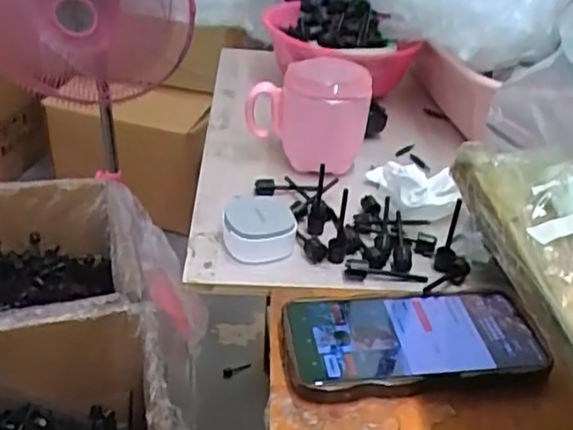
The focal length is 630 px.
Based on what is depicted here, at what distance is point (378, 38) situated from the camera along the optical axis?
0.738 metres

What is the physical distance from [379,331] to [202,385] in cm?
90.4

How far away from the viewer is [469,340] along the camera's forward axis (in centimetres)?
39.9

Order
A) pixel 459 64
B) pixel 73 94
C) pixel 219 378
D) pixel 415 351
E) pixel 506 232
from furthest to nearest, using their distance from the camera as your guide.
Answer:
pixel 219 378 → pixel 73 94 → pixel 459 64 → pixel 415 351 → pixel 506 232

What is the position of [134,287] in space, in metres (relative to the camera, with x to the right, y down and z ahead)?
(-0.204, 0.097, 0.857)

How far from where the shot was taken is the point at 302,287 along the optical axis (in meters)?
0.456

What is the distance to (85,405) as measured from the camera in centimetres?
84.7

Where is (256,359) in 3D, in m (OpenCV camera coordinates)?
(-0.063, 0.304, 1.340)

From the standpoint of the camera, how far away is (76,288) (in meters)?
0.979

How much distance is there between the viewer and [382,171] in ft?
1.905

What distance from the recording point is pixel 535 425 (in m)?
0.364

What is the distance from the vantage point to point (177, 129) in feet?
4.891

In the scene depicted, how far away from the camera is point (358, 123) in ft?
1.868

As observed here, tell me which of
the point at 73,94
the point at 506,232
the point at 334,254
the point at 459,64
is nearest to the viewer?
the point at 506,232

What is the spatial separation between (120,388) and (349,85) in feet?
1.765

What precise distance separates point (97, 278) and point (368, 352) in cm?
76.9

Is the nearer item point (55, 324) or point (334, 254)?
point (334, 254)

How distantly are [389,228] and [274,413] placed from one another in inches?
7.99

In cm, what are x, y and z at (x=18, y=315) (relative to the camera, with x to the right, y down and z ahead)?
(-32.4, 12.2, 77.7)

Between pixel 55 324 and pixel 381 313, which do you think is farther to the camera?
pixel 55 324

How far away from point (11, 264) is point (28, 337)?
0.278 metres

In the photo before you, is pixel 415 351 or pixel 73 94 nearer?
pixel 415 351

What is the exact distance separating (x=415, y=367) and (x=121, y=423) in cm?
61.1
